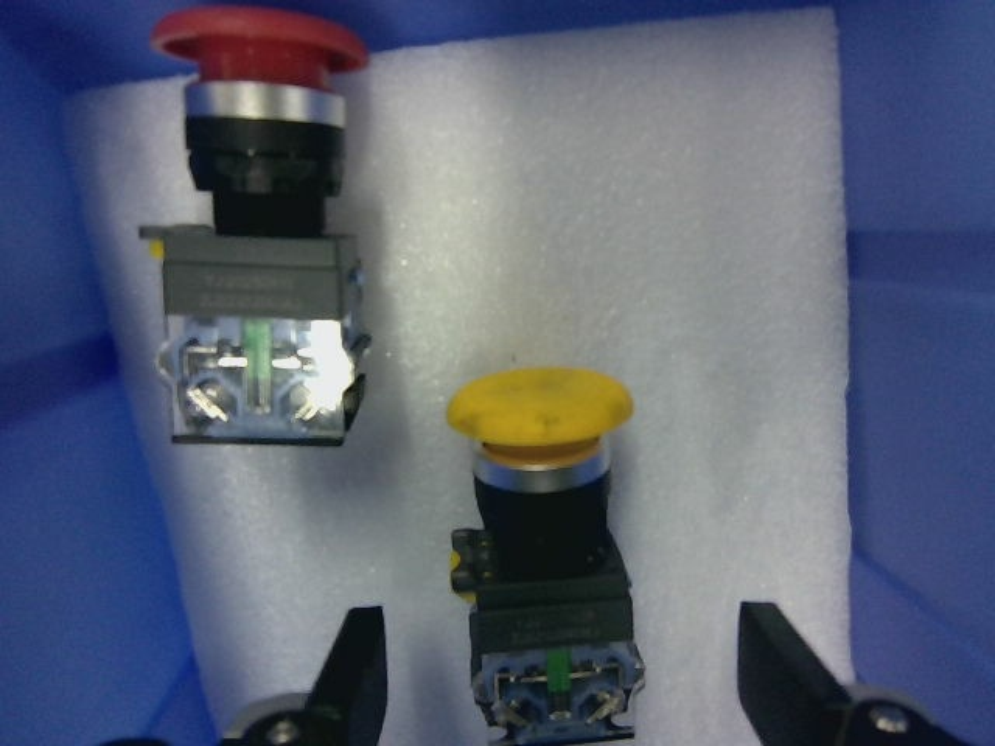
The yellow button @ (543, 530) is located 27 millimetres from the end effector's fingertips.
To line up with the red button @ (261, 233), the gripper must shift left.
